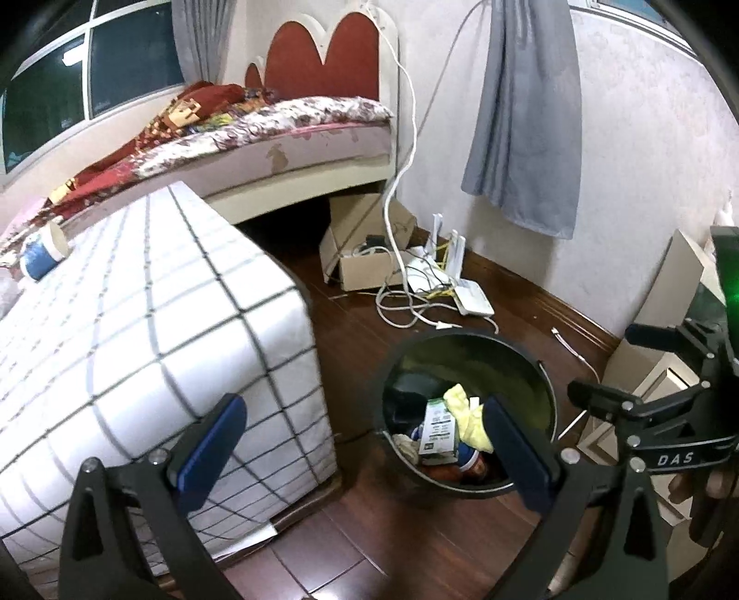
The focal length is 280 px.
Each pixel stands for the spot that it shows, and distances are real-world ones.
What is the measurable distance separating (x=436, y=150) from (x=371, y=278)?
0.484 metres

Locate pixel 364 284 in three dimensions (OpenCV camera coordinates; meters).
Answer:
(0.014, -0.091, 0.827)

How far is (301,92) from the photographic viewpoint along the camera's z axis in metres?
1.011

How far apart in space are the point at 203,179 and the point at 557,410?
78.8 centimetres

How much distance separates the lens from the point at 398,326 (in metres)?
0.741

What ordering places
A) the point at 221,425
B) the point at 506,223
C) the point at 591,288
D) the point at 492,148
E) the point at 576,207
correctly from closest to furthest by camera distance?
the point at 221,425 < the point at 576,207 < the point at 492,148 < the point at 591,288 < the point at 506,223

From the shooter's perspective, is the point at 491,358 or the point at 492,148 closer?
the point at 491,358

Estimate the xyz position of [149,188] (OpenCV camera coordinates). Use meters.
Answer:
(-0.462, -0.278, 0.448)

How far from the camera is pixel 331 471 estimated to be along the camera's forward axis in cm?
30.4

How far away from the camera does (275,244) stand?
3.628ft

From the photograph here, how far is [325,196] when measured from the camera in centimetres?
93.8

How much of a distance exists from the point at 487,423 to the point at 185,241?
24.2 cm

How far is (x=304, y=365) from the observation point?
0.160 metres

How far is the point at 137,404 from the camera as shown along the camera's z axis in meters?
0.097

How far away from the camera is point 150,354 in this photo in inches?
4.22

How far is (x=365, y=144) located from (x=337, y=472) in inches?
34.62

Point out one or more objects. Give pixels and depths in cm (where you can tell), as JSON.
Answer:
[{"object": "blue paper cup", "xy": [41, 251]}, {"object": "white grid-pattern cloth", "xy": [153, 333], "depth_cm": 11.7}, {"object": "carton", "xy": [437, 429], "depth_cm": 39.9}, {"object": "grey cloth", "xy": [527, 115], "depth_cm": 39.7}, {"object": "bed", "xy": [276, 134], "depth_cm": 60.5}]

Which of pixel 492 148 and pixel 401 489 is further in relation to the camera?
pixel 492 148
